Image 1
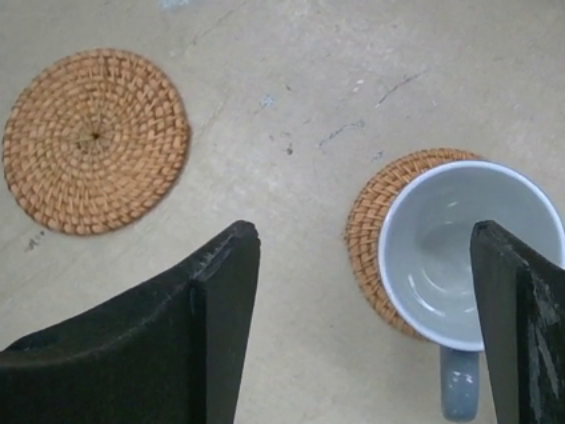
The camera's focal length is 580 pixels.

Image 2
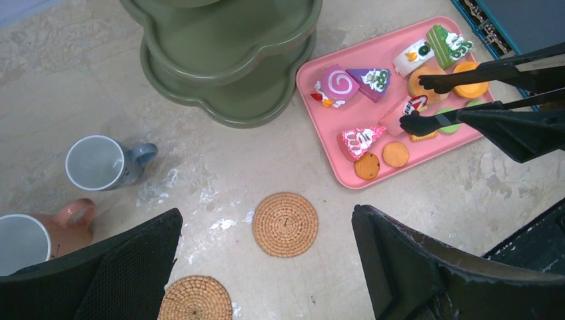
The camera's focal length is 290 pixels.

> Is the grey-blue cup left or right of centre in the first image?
right
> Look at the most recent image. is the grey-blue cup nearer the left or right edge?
left
